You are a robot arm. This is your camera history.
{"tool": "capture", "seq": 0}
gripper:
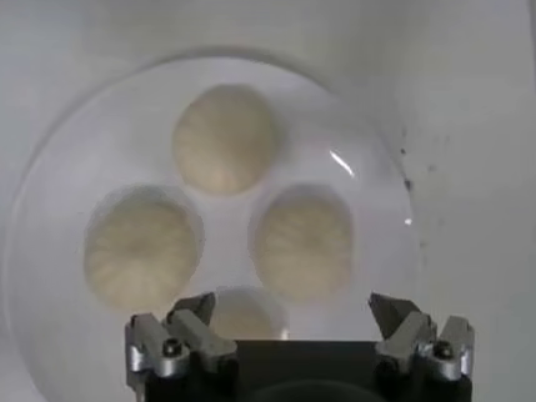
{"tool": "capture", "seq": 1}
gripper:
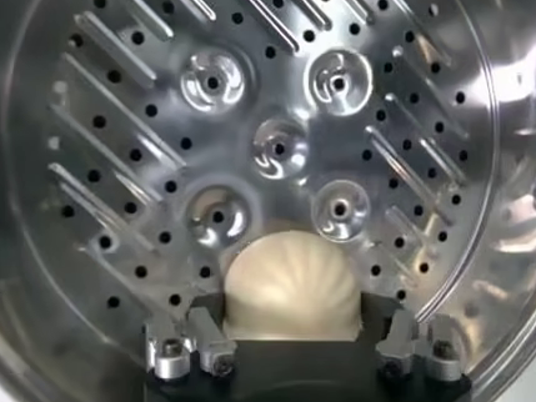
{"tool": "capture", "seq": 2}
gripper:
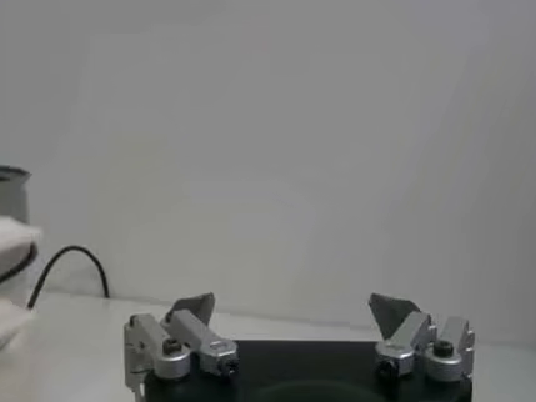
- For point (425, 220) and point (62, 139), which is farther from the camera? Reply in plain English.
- Of the two, point (425, 220) and point (62, 139), the farther is point (62, 139).
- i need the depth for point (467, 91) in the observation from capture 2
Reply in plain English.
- The range from the camera to point (467, 91) in the observation from capture 2 is 19.0 in.
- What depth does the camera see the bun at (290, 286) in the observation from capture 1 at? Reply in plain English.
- The photo places the bun at (290, 286) in the observation from capture 1 at a depth of 8.9 in.
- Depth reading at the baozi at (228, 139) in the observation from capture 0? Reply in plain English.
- The z-distance from the camera to the baozi at (228, 139) in the observation from capture 0 is 12.7 in.
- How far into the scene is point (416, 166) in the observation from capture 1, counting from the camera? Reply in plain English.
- The z-distance from the camera to point (416, 166) in the observation from capture 1 is 9.6 in.
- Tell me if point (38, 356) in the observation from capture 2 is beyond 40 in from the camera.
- No
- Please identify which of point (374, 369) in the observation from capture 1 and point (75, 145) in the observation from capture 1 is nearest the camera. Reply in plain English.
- Of point (374, 369) in the observation from capture 1 and point (75, 145) in the observation from capture 1, nearest the camera position is point (374, 369) in the observation from capture 1.
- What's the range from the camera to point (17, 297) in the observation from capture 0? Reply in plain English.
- Point (17, 297) in the observation from capture 0 has a depth from the camera of 11.4 in.
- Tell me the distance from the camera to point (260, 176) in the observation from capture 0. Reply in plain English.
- The depth of point (260, 176) in the observation from capture 0 is 12.9 in.
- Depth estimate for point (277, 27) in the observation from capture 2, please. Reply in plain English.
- The depth of point (277, 27) in the observation from capture 2 is 20.6 in.
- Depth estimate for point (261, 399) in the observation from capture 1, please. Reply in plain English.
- Point (261, 399) in the observation from capture 1 has a depth from the camera of 5.1 in.
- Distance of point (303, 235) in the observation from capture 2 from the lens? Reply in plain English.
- The z-distance from the camera to point (303, 235) in the observation from capture 2 is 22.0 in.
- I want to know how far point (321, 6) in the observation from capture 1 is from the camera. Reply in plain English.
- From where the picture was taken, point (321, 6) in the observation from capture 1 is about 9.0 in away.
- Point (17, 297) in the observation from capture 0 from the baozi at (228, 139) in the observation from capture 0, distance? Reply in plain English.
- distance from point (17, 297) in the observation from capture 0 to the baozi at (228, 139) in the observation from capture 0 is roughly 7.5 in
